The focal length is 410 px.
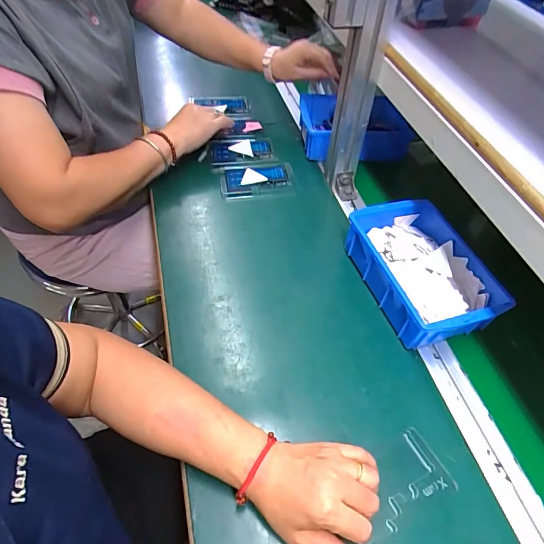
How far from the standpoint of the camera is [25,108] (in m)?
0.489

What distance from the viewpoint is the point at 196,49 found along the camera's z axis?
830 millimetres

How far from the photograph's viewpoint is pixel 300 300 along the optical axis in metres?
0.543

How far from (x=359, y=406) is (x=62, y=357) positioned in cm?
30.9

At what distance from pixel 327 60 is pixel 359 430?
600mm

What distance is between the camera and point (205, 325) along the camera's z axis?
1.702ft

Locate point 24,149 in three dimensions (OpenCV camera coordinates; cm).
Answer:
(-30.2, -14.9, 49.6)

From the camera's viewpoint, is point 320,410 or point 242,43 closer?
point 320,410

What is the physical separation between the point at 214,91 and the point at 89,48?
0.333m

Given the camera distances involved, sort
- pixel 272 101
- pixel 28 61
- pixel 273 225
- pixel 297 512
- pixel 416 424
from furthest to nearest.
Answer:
1. pixel 272 101
2. pixel 273 225
3. pixel 28 61
4. pixel 416 424
5. pixel 297 512

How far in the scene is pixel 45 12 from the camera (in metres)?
0.542

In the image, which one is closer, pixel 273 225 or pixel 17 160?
pixel 17 160

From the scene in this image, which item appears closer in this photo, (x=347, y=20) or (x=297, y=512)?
(x=297, y=512)

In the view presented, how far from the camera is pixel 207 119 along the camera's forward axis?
2.268 feet

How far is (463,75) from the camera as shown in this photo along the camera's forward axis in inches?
25.18

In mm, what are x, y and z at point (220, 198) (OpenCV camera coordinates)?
(-84, -120, 669)

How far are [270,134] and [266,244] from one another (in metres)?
0.283

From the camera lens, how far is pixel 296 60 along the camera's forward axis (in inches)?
27.96

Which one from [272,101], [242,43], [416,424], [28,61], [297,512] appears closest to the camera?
[297,512]

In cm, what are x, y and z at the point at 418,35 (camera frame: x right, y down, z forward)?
(20.1, -32.5, 55.8)

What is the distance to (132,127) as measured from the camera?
0.750m

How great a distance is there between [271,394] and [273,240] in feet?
0.760

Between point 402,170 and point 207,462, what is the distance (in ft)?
2.025
